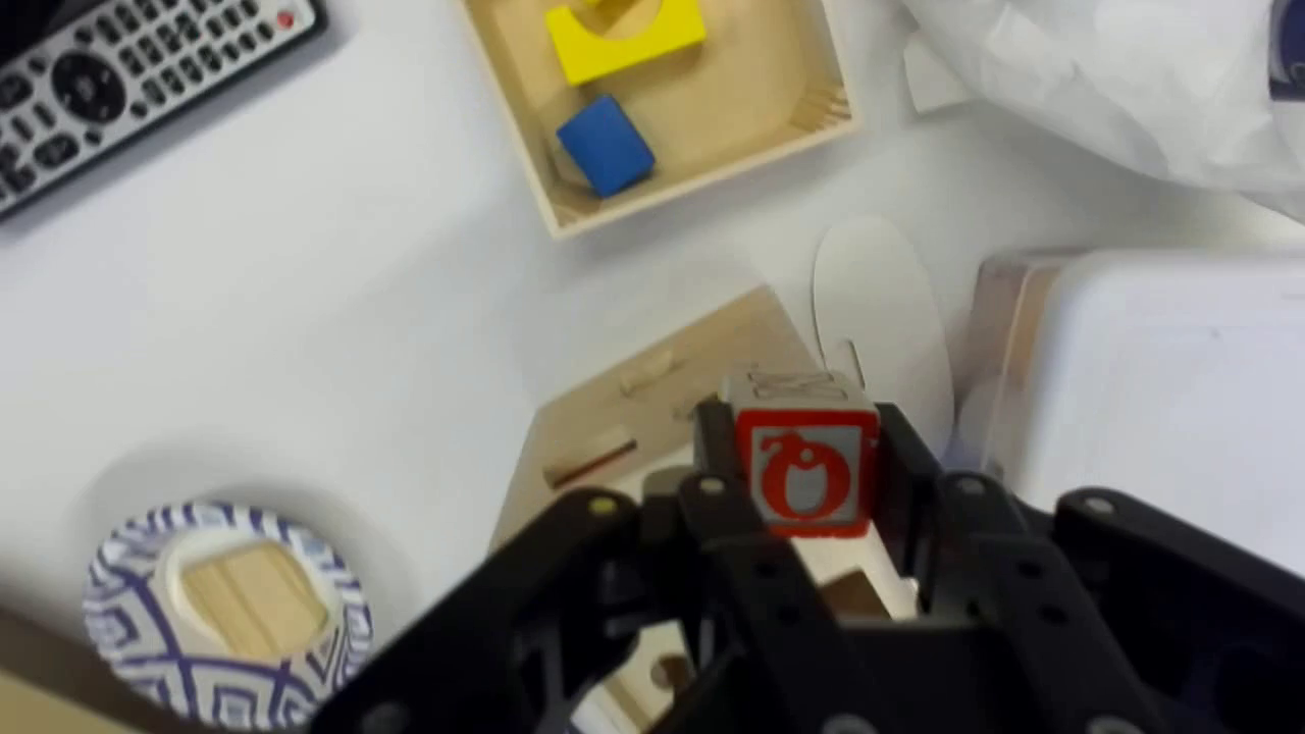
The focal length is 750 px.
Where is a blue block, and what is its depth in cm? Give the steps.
Position in the image: (599, 139)
Edges: (581, 111), (632, 184)
Size in pixels = √((632 - 581)² + (184 - 111)²) = 89 px
Physical size ≈ 3.6 cm
Distance from the camera = focal length × physical size / size in pixels = 750 × 3.6 / 89 = 30.3 cm
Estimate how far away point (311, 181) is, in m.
0.34
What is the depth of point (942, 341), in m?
0.38
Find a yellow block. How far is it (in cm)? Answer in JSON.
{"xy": [591, 54], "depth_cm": 29.1}
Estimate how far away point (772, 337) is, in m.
0.30
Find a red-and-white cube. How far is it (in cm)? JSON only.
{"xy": [803, 411], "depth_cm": 15.6}
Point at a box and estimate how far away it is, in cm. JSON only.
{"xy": [731, 103], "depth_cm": 33.4}
